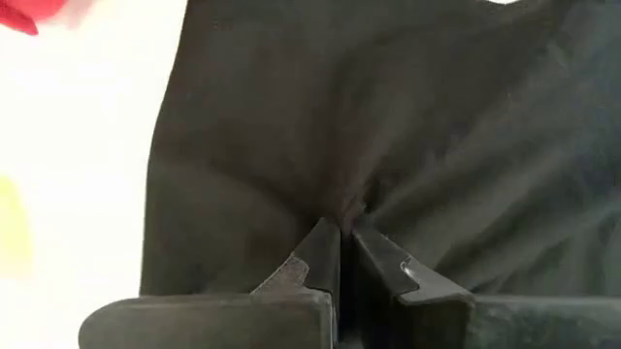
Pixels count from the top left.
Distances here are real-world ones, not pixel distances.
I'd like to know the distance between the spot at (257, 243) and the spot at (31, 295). Approximately 5.3 inches
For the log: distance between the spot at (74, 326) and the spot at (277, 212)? Approximately 5.2 inches
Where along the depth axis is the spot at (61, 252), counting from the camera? Approximately 6.5 inches
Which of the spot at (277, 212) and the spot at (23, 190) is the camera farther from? The spot at (23, 190)
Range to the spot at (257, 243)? Approximately 5.3 inches
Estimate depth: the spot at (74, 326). Approximately 6.5 inches
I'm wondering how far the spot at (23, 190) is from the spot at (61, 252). Approximately 1.5 inches
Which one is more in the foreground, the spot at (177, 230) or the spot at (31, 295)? The spot at (177, 230)
